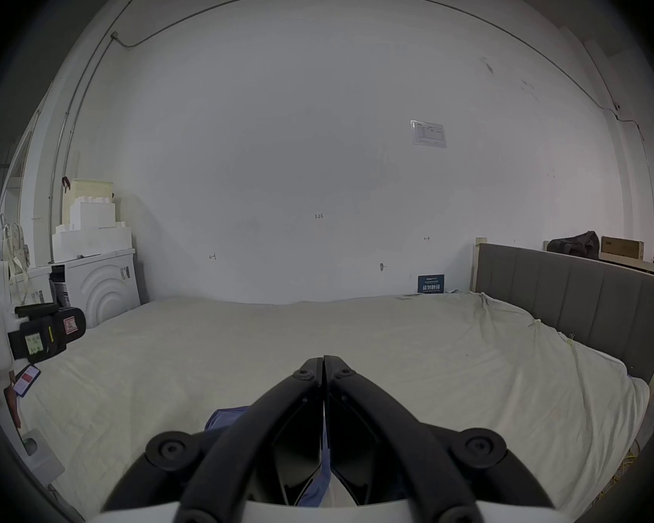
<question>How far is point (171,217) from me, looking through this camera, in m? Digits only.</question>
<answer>1.142</answer>
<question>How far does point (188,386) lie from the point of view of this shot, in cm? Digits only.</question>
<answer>42.7</answer>
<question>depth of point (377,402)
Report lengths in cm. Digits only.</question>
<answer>6.4</answer>
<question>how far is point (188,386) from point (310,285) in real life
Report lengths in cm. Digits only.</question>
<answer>82.6</answer>
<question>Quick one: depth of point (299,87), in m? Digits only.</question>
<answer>1.025</answer>
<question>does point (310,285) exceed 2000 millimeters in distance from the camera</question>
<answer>Nope.</answer>
